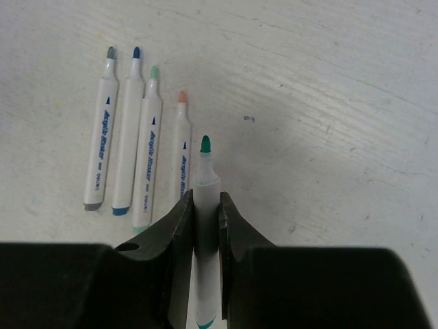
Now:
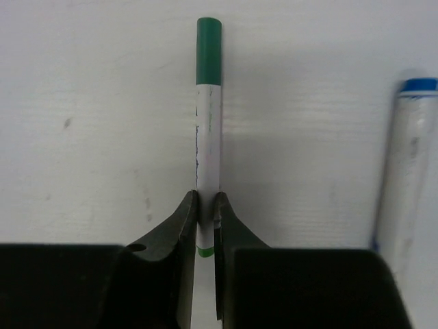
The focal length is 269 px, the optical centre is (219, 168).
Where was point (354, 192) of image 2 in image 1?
out of view
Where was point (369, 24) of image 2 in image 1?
out of view
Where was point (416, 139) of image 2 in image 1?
out of view
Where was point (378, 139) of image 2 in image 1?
out of view
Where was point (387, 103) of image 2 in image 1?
out of view
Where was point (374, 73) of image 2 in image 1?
out of view
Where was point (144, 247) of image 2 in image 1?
on the gripper
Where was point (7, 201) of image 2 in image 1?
out of view
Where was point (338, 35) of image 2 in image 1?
out of view
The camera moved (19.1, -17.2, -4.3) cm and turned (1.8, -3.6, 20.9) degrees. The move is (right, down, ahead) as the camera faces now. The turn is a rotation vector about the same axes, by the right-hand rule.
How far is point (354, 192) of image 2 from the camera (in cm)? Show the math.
In image 1: out of view, so can't triangulate
Depth ≈ 14.2 cm
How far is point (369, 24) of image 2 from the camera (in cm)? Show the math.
In image 1: out of view, so can't triangulate
Depth ≈ 12.4 cm
